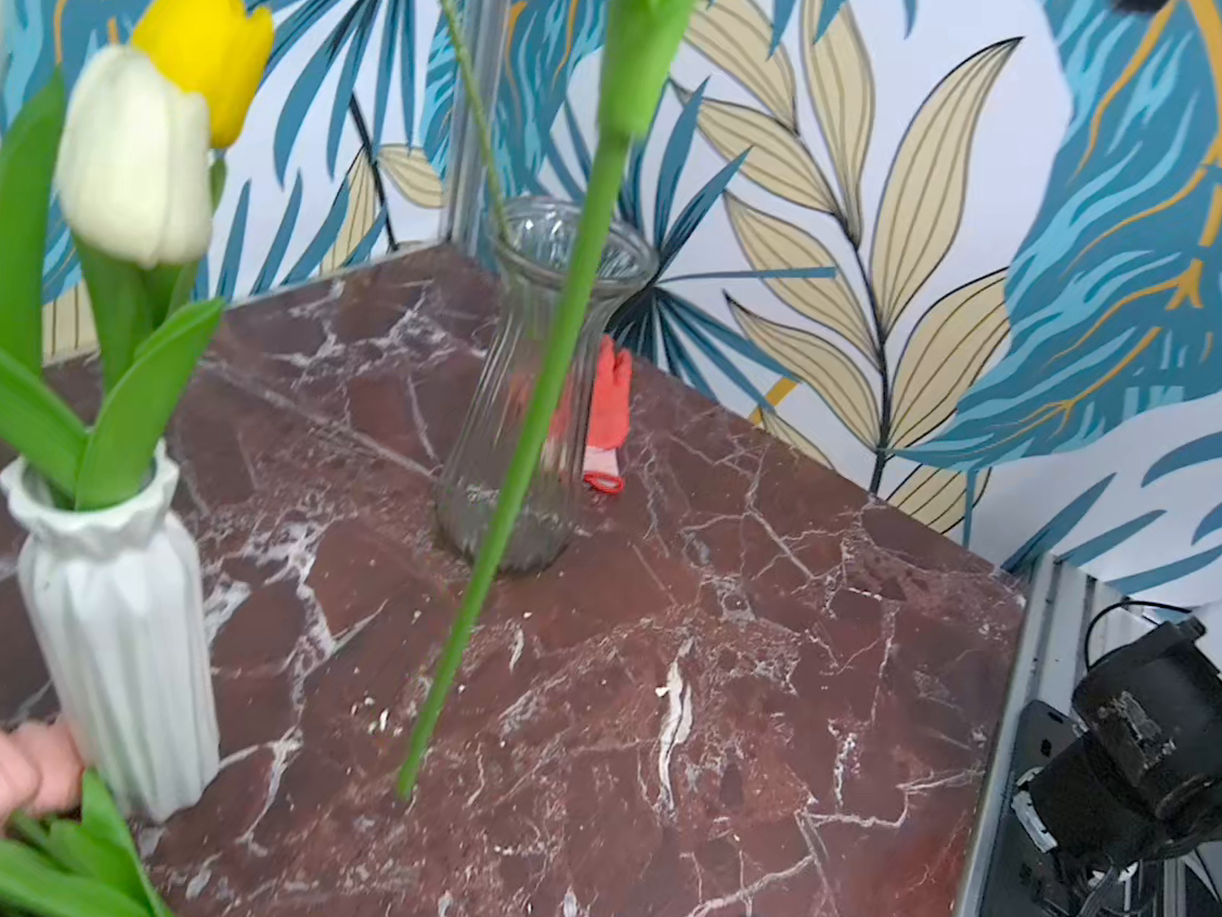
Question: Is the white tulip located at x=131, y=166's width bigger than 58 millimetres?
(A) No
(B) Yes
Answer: (A) No

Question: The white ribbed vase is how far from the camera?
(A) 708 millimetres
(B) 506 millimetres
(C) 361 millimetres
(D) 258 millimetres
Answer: (D) 258 millimetres

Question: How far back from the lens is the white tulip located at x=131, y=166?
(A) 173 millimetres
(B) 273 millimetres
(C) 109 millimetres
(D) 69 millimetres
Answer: (A) 173 millimetres

